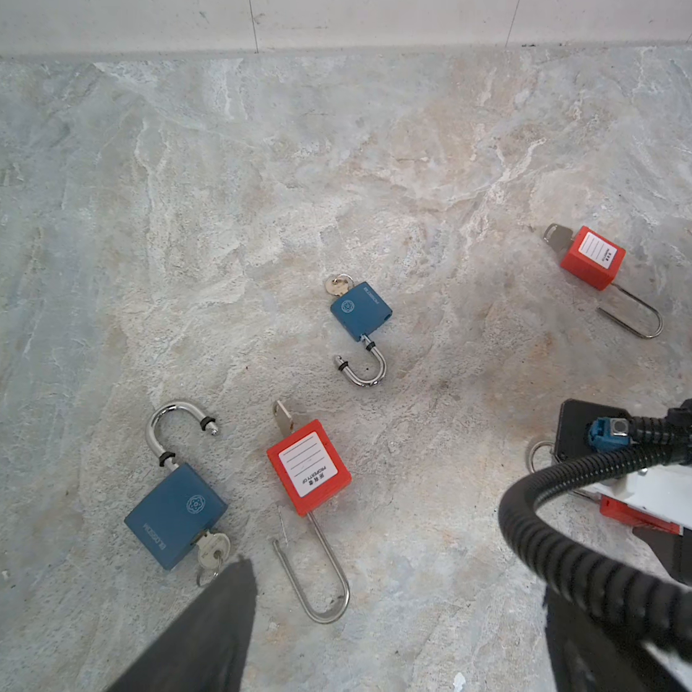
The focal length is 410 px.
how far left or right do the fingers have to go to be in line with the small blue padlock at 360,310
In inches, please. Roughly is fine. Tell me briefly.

Something like 1 inch left.

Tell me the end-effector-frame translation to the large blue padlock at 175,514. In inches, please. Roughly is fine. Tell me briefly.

Go 5 inches left, 4 inches down and 5 inches forward.

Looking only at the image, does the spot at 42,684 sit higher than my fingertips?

No.

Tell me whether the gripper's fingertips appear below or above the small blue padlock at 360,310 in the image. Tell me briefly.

In the image, the gripper's fingertips are below the small blue padlock at 360,310.

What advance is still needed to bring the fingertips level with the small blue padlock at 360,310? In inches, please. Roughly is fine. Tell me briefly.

Roughly 10 inches ahead of the tips.

